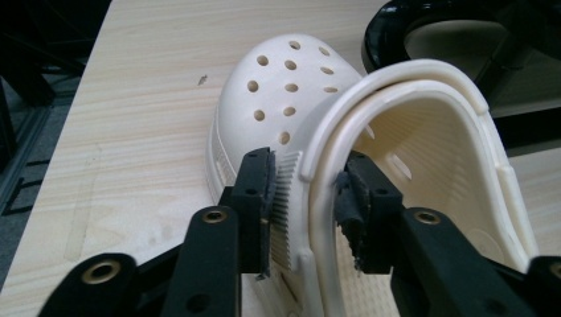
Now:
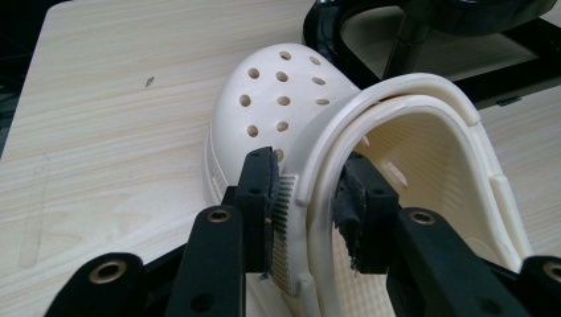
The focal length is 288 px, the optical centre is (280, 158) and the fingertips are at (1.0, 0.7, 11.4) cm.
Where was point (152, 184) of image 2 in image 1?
[198, 188]
